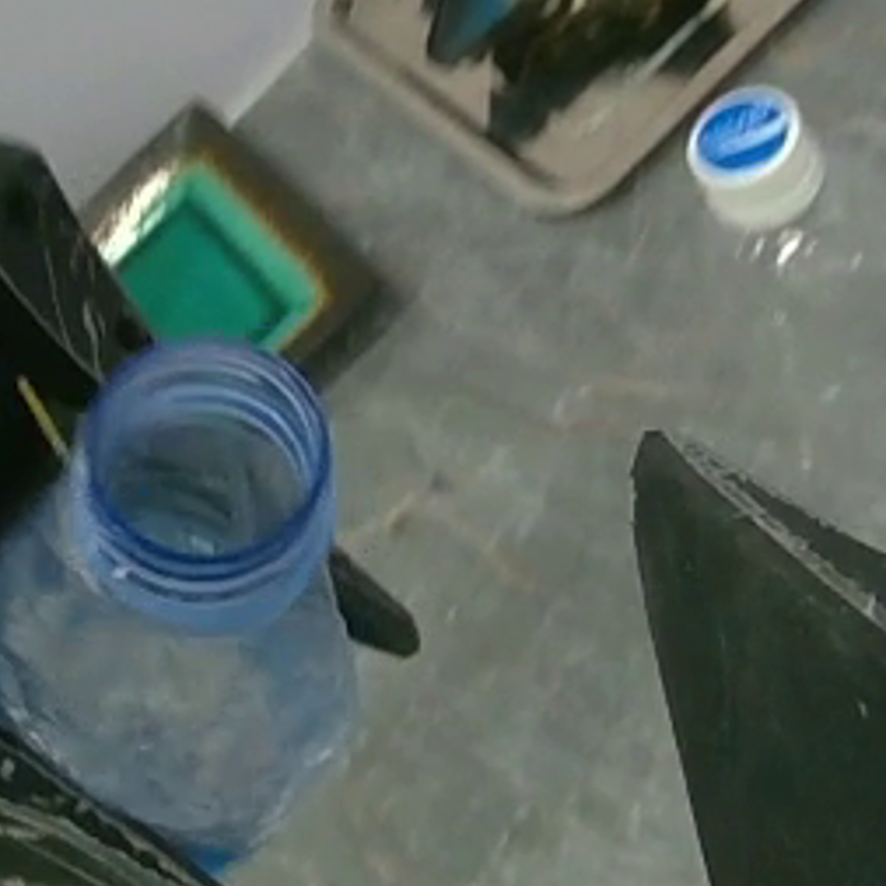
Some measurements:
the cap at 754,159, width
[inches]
approximately 1.2 in

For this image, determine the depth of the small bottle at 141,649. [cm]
approximately 19.9 cm

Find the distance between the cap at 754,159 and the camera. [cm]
approximately 35.2 cm

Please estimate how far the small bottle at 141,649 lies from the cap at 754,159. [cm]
approximately 22.4 cm

